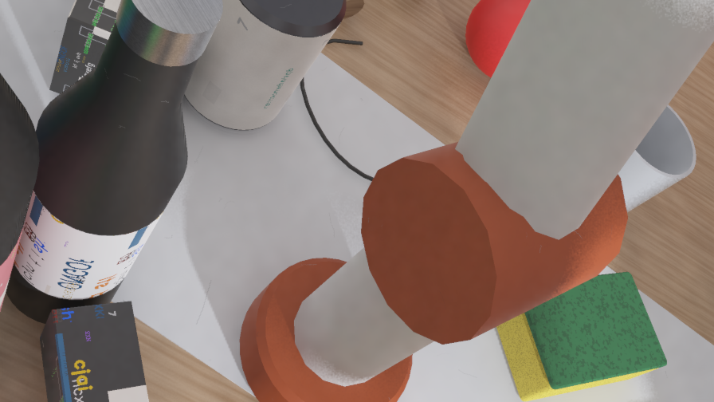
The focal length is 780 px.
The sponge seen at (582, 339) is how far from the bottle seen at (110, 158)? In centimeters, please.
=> 35.4 cm
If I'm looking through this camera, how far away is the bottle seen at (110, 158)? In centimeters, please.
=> 28.5 cm
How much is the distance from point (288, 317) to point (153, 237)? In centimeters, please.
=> 9.5 cm
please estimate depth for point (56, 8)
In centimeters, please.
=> 49.7 cm
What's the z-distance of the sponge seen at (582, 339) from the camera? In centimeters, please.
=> 52.1 cm
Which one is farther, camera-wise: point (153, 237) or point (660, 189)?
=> point (660, 189)
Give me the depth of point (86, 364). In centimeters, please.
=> 36.3 cm
